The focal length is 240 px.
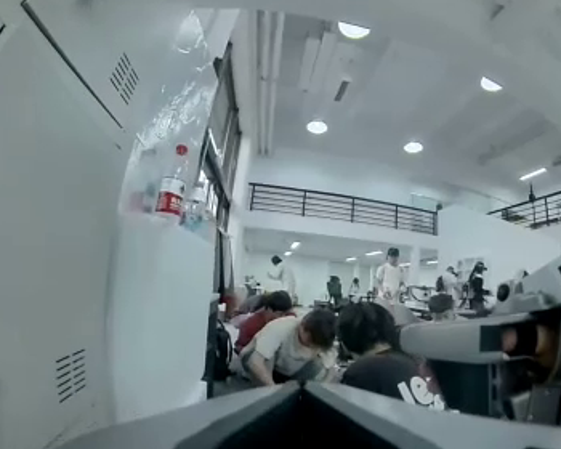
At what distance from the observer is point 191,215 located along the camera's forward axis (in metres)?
0.766

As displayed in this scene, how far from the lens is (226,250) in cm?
233.2

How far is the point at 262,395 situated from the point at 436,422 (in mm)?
68

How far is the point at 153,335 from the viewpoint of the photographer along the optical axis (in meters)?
0.422

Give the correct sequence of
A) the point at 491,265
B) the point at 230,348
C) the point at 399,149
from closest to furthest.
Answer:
the point at 230,348, the point at 491,265, the point at 399,149

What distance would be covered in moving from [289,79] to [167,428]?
216.90 inches

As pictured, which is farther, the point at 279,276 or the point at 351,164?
the point at 351,164

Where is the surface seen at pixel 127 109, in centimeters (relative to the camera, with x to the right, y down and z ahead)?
(-25.7, -20.0, 36.7)

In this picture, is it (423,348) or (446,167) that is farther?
(446,167)

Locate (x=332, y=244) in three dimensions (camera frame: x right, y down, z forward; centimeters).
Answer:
(137.6, 51.6, 629.0)

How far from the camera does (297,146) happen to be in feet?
21.895

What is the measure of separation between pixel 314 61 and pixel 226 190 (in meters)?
3.063

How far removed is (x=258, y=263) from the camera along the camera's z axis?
6.079 metres

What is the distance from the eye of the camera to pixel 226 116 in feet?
15.347

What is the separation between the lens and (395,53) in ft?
12.480

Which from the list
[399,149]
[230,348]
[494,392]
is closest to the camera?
[494,392]

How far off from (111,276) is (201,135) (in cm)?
67.2

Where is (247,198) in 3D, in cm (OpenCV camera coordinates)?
(-82.8, -67.5, 615.6)

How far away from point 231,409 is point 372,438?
51 millimetres

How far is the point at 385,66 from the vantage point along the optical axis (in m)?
4.084

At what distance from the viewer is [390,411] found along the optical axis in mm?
62

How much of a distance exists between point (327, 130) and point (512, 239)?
5316 millimetres

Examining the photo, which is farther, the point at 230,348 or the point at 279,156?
the point at 279,156
